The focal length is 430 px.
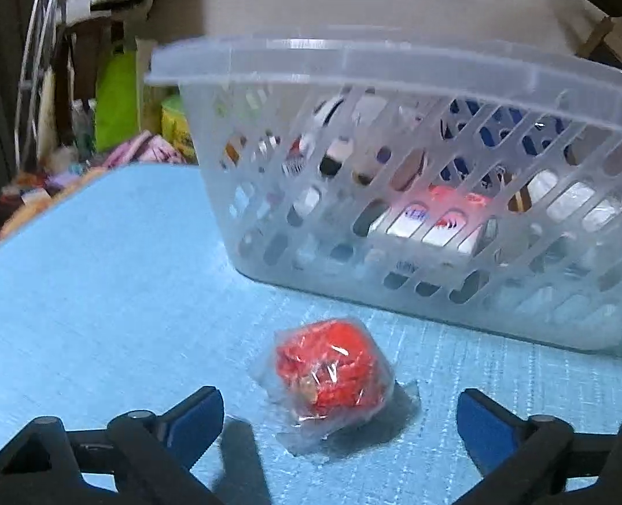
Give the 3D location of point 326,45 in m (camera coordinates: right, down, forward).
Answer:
(0.004, -0.074, 0.142)

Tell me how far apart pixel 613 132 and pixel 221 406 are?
163mm

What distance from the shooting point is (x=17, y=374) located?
18.3 centimetres

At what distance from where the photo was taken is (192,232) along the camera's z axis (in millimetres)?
295

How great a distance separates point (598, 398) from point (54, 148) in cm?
163.4

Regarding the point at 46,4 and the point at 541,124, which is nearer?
the point at 541,124

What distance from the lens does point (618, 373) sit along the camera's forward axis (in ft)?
0.55

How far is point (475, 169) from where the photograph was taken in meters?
0.15

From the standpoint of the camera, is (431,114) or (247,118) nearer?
(431,114)

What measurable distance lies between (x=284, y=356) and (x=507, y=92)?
115 millimetres

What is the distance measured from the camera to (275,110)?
0.566 feet

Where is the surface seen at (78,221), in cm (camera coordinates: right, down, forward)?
(-19.4, -2.9, 32.3)

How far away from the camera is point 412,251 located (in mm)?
192

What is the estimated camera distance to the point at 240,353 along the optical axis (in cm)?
19.7

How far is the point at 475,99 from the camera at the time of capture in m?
0.13

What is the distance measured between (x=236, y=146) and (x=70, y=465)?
157 mm

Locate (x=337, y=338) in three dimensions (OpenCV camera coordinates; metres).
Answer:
(0.008, 0.028, 0.139)

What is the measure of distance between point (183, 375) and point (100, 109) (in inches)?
41.67

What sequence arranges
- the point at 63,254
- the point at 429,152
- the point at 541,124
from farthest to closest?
1. the point at 63,254
2. the point at 429,152
3. the point at 541,124

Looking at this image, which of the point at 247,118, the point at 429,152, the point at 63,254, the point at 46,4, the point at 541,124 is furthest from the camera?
the point at 46,4

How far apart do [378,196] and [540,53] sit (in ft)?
0.64

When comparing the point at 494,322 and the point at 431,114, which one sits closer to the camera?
the point at 431,114

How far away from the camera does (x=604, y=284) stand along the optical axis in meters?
0.16
